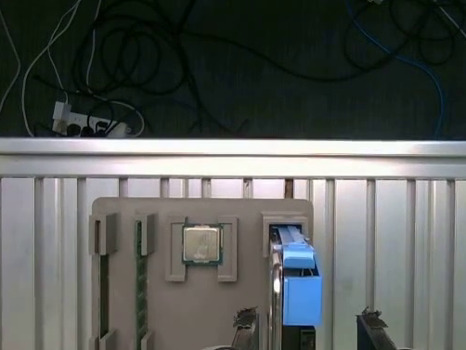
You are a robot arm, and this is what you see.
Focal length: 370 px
the processor chip at pixel x=200, y=239 width	3 cm
the processor chip at pixel x=200, y=239 observed depth	33 cm
